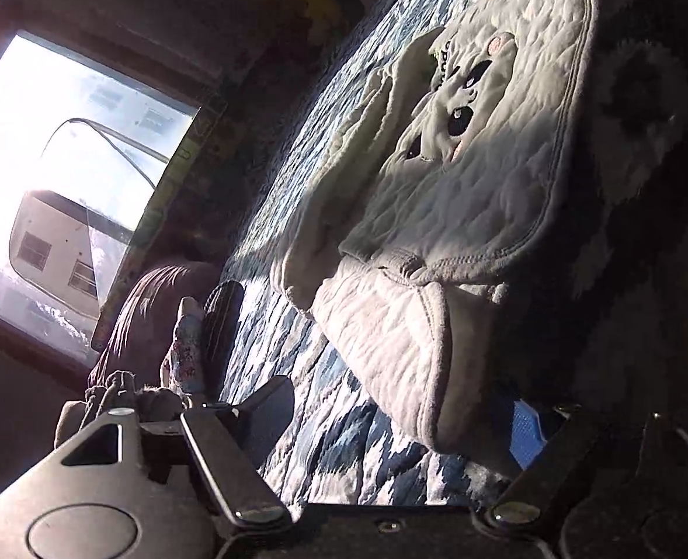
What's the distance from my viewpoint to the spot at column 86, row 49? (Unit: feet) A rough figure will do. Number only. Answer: 5
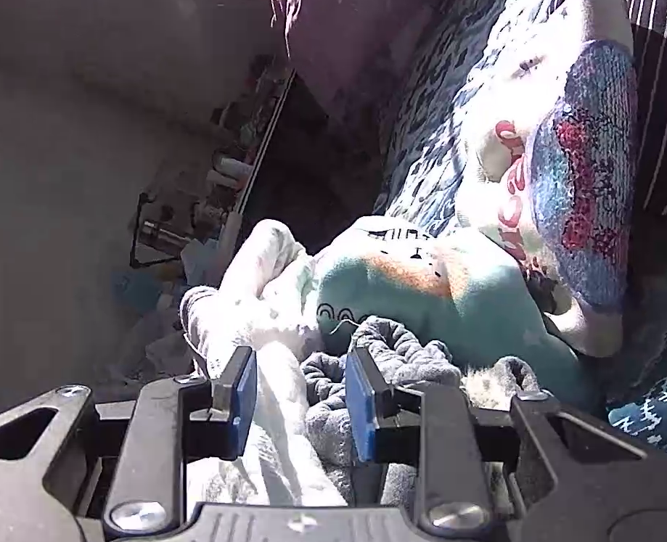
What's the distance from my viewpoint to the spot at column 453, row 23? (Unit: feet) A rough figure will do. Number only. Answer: 3
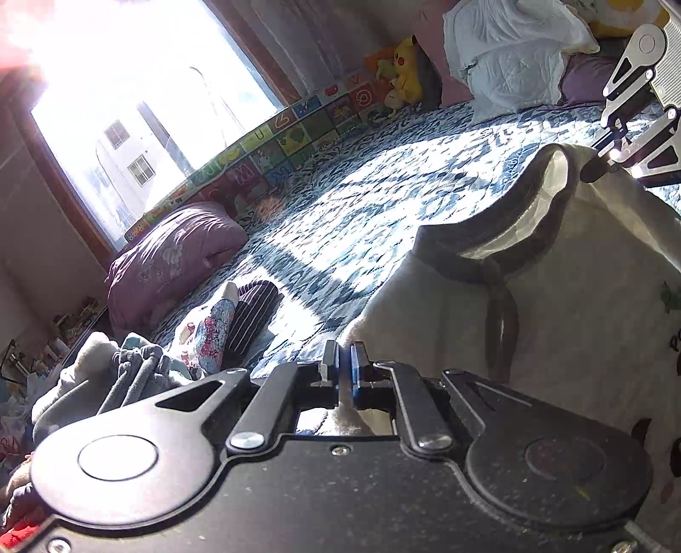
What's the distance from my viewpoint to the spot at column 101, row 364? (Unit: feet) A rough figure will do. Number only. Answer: 1
